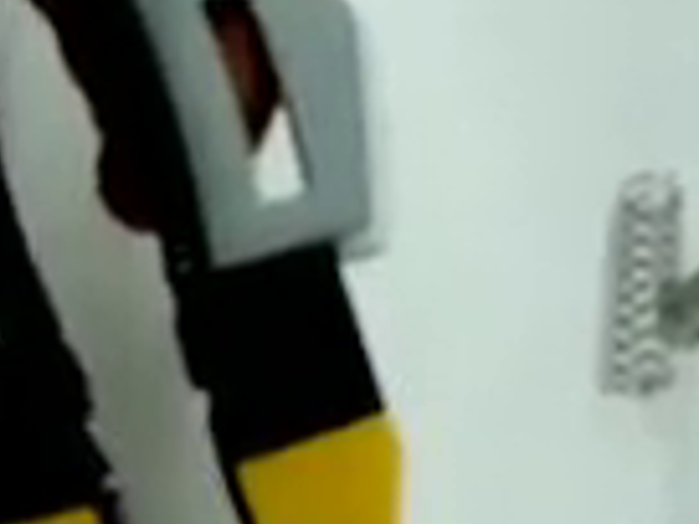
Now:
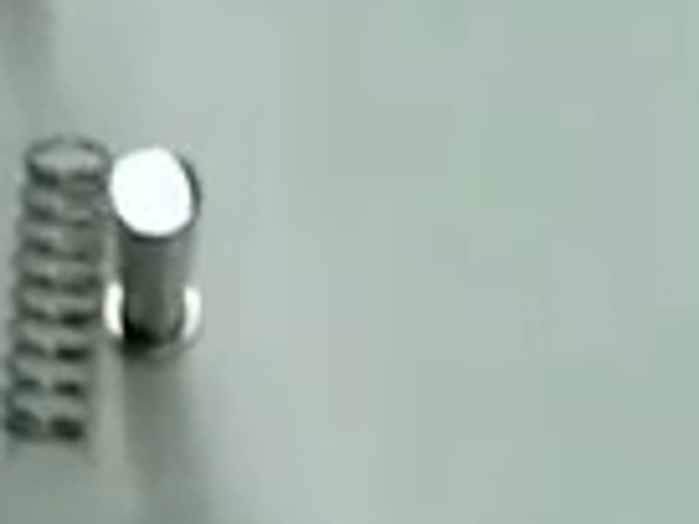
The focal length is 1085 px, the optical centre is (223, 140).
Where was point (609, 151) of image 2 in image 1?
out of view
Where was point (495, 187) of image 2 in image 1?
out of view
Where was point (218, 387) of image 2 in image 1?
out of view
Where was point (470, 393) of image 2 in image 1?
out of view
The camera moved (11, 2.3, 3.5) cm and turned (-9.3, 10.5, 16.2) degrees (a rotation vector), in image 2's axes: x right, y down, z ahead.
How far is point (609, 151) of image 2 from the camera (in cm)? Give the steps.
Match in image 1: out of view, so can't triangulate
Depth by eye: about 21.0 cm
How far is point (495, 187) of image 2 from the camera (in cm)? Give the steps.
Match in image 1: out of view, so can't triangulate
Depth by eye: about 20.5 cm
